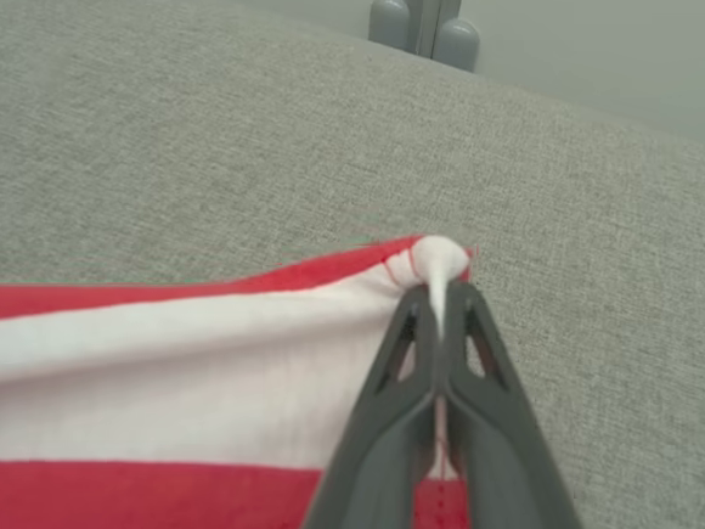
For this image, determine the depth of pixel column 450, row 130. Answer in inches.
8.8
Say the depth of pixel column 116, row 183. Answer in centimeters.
18.8
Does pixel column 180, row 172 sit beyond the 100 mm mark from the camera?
yep
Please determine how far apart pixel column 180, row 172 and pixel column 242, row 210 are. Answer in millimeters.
26
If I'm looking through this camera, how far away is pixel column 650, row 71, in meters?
0.491
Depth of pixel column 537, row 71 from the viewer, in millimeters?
535
